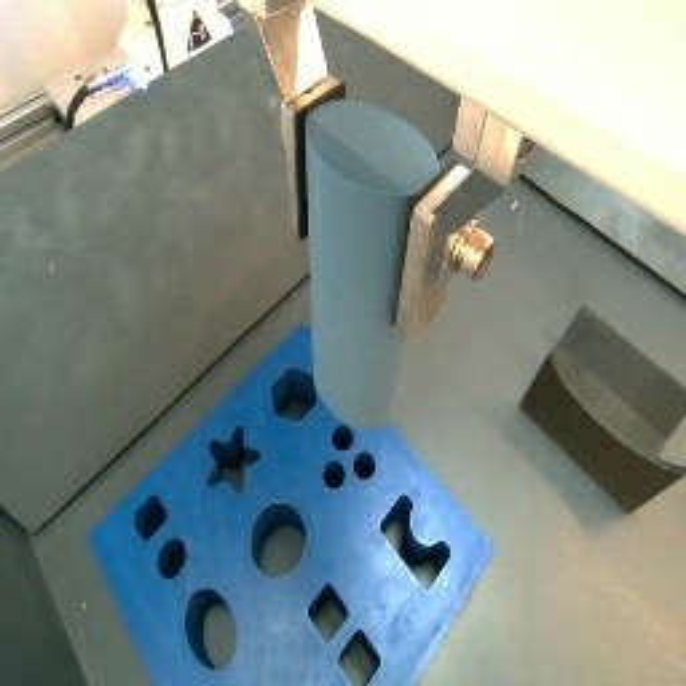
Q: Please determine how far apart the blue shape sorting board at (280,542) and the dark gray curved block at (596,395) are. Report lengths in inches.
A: 12.3 in.
